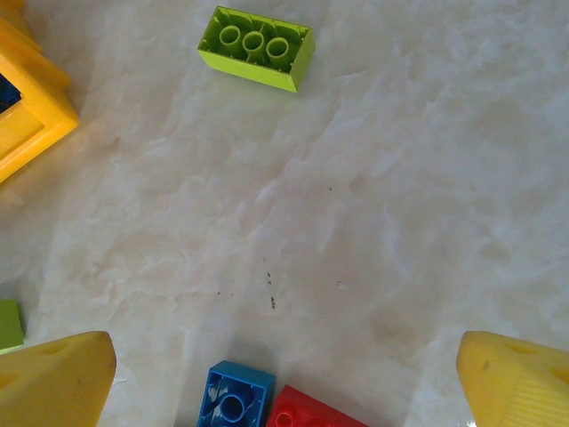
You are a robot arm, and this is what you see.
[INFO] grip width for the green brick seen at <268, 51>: 1.4 inches
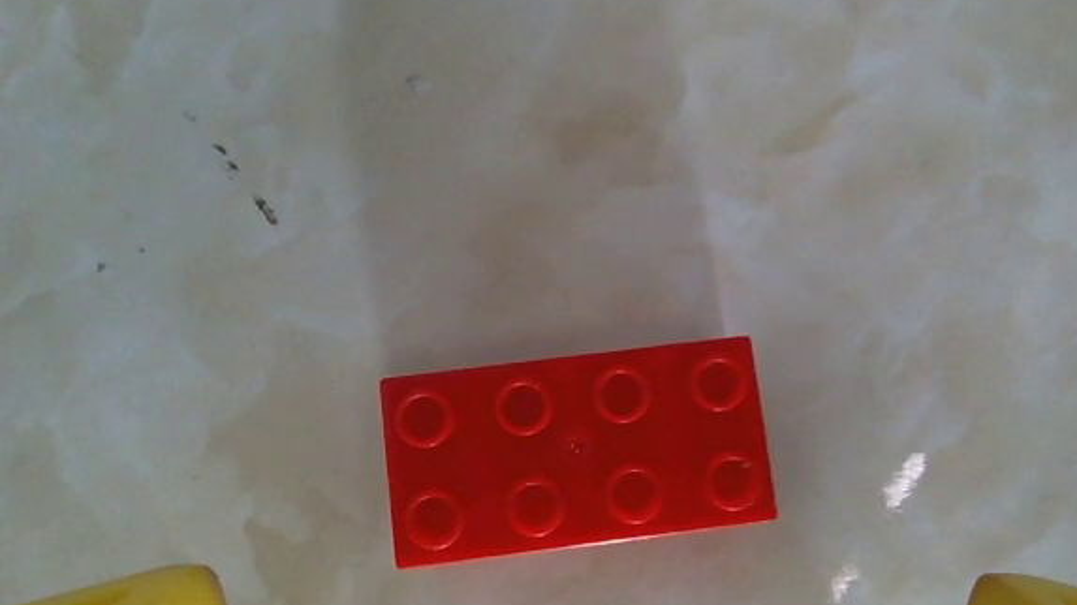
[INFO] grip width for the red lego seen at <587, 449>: 1.2 inches
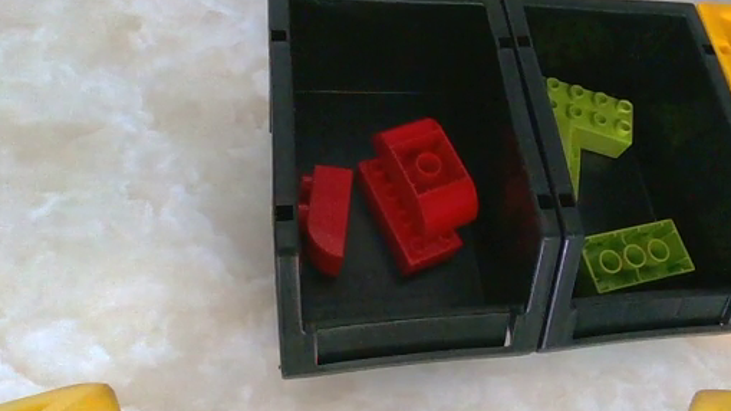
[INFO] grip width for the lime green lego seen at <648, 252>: 1.2 inches
